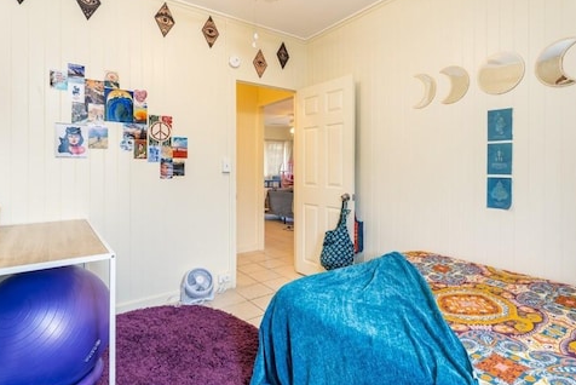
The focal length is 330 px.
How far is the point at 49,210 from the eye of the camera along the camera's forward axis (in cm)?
239

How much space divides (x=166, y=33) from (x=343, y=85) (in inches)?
66.8

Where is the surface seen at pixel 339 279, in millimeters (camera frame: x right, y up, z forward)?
(270, -450, 1762)

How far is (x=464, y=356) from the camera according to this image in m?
1.18

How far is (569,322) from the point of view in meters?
1.49

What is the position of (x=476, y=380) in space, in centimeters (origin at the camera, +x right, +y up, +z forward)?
(59, -59, 107)

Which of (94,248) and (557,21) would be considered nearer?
(94,248)

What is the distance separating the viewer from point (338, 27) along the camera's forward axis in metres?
3.35

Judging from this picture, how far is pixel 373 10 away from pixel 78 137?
2796 mm

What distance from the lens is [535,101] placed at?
2.02m

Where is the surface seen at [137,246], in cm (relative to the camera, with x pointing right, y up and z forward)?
(-128, -45, 278)

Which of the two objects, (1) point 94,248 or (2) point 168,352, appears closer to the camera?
(1) point 94,248

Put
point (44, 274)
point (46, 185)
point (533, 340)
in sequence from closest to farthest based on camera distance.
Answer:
point (533, 340)
point (44, 274)
point (46, 185)

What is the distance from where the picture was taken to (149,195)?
282 centimetres

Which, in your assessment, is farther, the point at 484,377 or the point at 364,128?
the point at 364,128

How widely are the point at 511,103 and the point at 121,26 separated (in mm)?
2987

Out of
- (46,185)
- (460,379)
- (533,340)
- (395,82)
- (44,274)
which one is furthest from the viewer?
(395,82)

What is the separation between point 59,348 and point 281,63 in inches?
123

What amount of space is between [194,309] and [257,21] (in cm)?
278

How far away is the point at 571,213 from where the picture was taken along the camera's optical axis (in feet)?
6.32

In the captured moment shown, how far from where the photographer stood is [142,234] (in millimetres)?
2802

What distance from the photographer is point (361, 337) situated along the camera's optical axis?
1286 millimetres

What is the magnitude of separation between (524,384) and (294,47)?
3.52 m
